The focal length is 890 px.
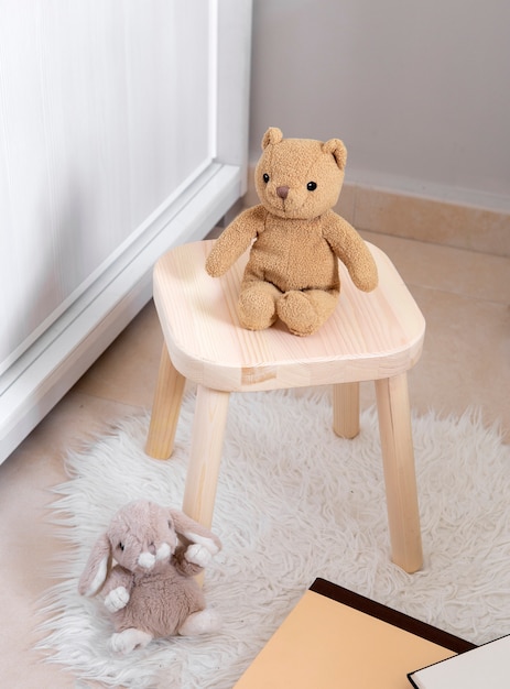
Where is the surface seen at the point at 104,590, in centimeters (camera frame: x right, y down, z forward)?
(-17, 28, 102)

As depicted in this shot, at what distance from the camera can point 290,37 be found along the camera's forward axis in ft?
5.65

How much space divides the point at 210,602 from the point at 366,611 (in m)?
0.19

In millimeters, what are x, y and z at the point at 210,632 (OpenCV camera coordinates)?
(-52, 343, 1053)

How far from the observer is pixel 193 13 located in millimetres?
1569

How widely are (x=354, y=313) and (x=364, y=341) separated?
6cm

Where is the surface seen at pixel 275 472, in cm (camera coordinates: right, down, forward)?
(3, 19, 128)

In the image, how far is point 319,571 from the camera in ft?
3.73

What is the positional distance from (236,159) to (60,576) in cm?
100

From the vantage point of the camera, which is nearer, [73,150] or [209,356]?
[209,356]

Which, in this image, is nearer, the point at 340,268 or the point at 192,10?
the point at 340,268

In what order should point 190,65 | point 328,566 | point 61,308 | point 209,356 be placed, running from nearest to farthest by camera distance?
point 209,356
point 328,566
point 61,308
point 190,65

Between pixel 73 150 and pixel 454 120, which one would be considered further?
pixel 454 120

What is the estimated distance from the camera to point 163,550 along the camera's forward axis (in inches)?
39.4

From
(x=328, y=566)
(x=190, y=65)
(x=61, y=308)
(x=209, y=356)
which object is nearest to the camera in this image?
(x=209, y=356)

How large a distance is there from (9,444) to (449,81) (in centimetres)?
105

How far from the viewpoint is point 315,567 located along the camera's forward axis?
1143 millimetres

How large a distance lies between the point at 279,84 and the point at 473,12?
1.31 feet

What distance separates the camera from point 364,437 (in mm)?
1344

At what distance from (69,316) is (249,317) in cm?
48

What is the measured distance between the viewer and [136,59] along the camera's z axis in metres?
1.39

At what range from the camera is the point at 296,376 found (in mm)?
979

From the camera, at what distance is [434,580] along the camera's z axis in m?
1.13
